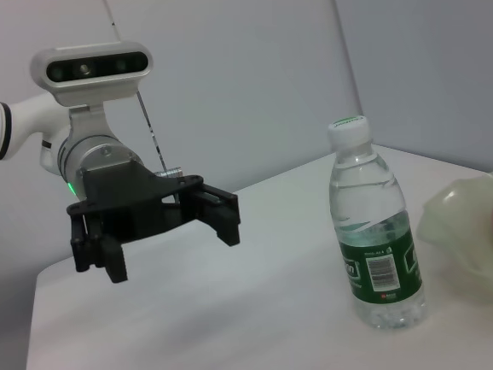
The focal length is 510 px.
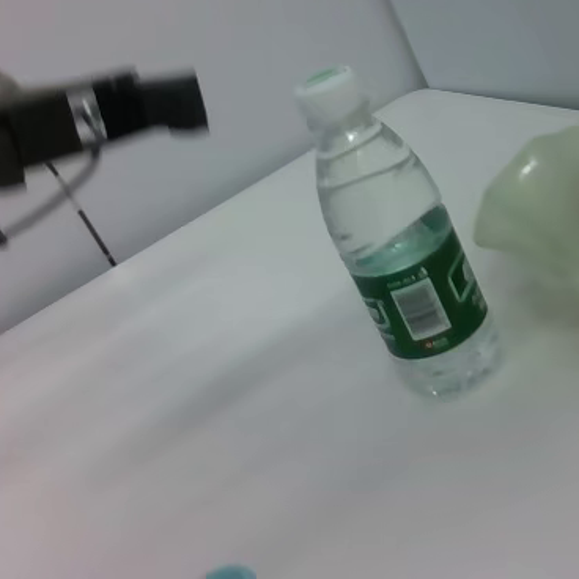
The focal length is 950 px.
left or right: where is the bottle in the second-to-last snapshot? right
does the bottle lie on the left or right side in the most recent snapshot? right
